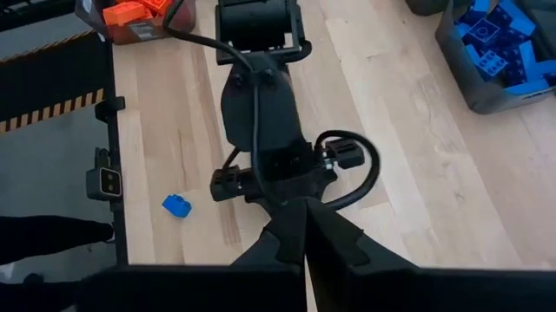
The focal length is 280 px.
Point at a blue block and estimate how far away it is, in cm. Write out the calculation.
Location: (176, 204)
Edge pixels: (167, 198), (188, 213)
Size in pixels = √((188 − 167)² + (213 − 198)²) = 26 px
True size ≈ 4.0 cm
Distance from the camera = focal length × true size / size in pixels = 280 × 4.0 / 26 = 43.1 cm
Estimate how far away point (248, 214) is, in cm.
44.3
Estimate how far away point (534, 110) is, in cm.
43.8
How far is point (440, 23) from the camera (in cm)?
46.6
